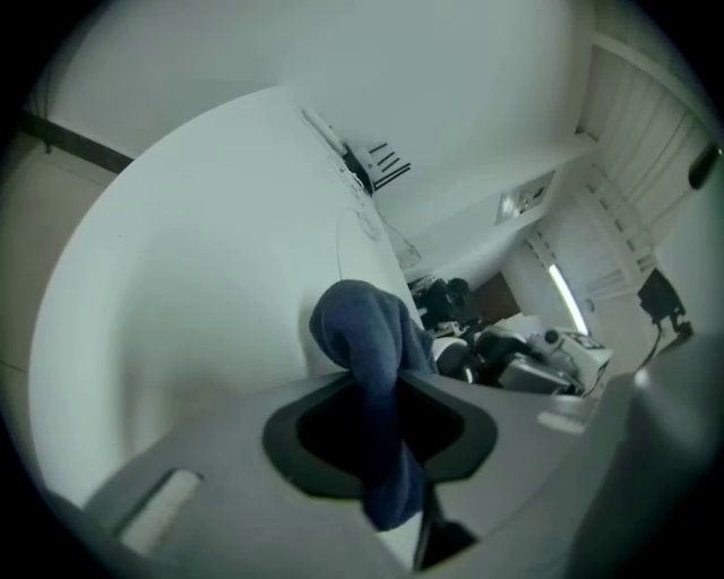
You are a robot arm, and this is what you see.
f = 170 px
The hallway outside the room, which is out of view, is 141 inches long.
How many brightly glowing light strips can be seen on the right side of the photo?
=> There is one glowing light strip.
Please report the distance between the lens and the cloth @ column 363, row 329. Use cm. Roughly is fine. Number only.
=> 9
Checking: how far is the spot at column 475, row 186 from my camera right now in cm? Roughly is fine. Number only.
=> 95
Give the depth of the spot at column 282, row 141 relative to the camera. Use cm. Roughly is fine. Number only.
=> 22
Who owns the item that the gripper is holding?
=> Can't tell from the photo
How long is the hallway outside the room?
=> The hallway is 141 inches long.
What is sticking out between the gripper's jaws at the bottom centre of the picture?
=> A dark blue cloth
